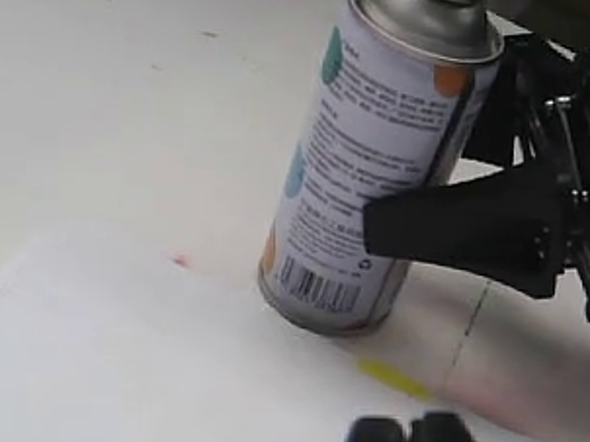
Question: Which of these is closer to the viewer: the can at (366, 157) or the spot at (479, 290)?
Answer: can at (366, 157)

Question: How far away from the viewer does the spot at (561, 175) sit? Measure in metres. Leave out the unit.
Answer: 0.298

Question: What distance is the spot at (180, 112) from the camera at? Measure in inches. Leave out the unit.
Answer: 19.7

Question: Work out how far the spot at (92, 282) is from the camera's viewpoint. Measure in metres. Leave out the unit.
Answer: 0.381

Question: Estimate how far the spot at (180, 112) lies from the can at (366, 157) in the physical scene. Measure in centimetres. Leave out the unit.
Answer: 19.5

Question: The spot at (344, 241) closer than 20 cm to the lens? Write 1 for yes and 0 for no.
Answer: 0

